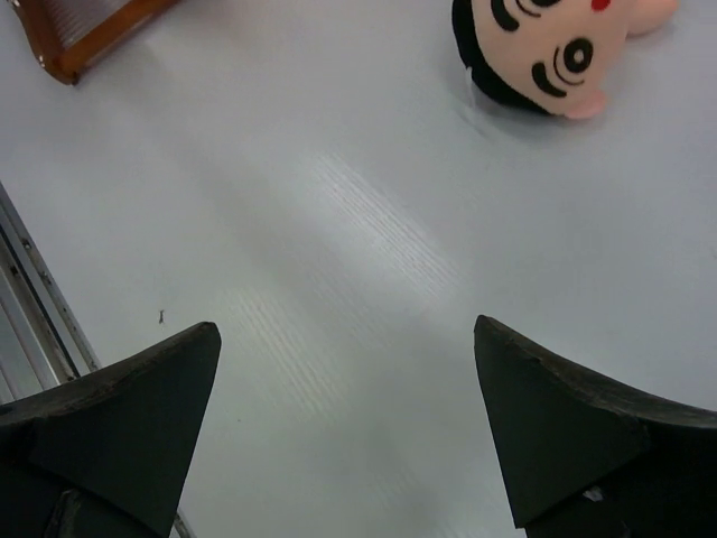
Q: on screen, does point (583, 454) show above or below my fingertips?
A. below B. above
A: A
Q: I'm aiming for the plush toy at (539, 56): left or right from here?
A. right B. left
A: A
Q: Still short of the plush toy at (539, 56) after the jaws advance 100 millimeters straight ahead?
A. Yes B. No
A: A
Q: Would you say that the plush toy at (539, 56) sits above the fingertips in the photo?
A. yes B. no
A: A
